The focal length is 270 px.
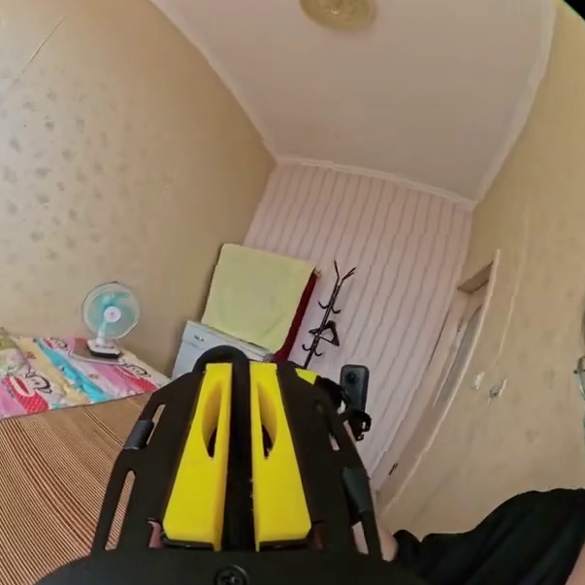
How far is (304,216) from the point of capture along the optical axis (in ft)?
11.16

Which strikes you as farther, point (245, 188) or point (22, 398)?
point (245, 188)

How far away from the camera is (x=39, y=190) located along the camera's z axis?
1246mm

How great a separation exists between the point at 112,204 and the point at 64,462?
186.9 cm

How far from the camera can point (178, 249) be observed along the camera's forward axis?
100.92 inches

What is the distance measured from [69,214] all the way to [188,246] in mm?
1279

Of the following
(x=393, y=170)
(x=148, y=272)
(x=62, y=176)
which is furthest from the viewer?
(x=393, y=170)

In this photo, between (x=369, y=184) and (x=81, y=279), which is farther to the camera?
(x=369, y=184)

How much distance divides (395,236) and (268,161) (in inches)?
74.34

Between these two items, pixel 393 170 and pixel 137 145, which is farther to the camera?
pixel 393 170

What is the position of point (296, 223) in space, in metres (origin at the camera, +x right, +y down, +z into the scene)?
(0.062, -0.847, 3.404)

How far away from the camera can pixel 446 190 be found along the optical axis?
3.04 metres

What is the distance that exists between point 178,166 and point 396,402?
10.515 ft

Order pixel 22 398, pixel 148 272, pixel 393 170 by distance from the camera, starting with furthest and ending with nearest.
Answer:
pixel 393 170 > pixel 148 272 > pixel 22 398

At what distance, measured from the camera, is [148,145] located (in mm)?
1974

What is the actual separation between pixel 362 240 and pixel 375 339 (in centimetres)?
111.9

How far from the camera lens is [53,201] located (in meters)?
1.36

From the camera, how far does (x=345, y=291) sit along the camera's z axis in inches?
120.97

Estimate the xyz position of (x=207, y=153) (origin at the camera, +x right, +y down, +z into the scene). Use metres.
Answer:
(-0.792, -1.455, 2.603)

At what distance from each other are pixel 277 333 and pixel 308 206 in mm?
1644

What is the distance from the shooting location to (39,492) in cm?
38.0

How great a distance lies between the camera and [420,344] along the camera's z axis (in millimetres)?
2812

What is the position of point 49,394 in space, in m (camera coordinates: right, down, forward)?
(-1.096, 0.396, 0.859)
